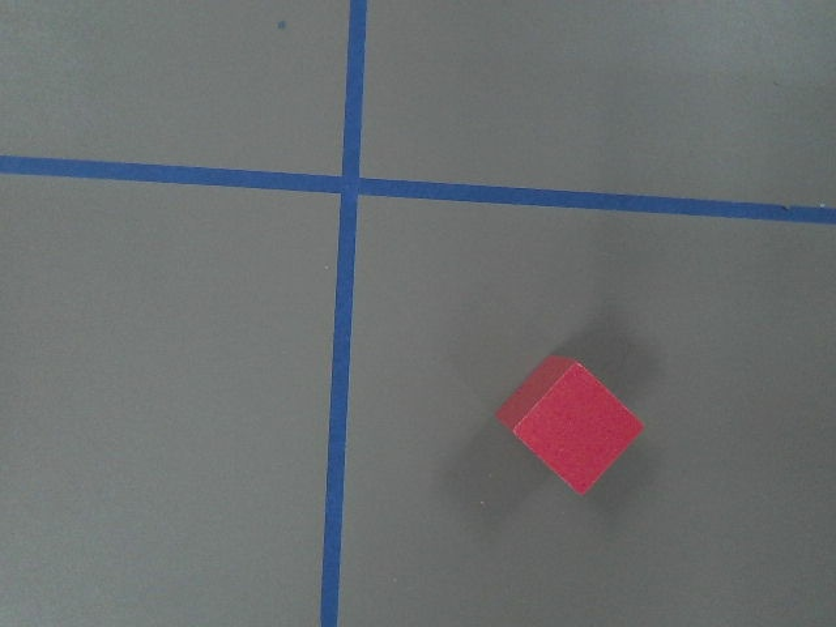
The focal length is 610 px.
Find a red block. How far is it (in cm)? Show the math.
Pixel: (562, 412)
Edges: (526, 379), (613, 460)
Apparent size = √((613 - 526)² + (460 - 379)²) = 119 px
Actual size ≈ 6.5 cm
Depth = focal length × actual size / apparent size = 610 × 6.5 / 119 = 33.3 cm
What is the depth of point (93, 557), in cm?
34.2
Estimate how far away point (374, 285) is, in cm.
35.3
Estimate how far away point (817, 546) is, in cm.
37.2
